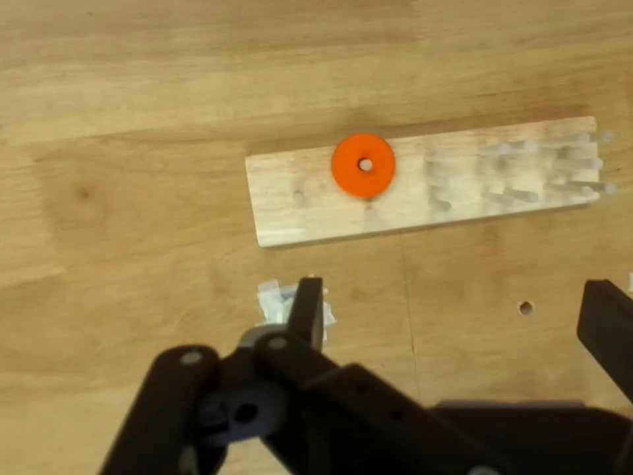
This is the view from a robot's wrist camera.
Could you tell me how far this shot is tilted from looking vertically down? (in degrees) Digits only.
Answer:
8
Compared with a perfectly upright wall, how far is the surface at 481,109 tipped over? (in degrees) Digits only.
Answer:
90
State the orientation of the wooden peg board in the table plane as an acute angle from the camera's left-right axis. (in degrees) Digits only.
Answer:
8
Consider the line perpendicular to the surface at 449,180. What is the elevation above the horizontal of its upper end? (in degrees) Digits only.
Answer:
89
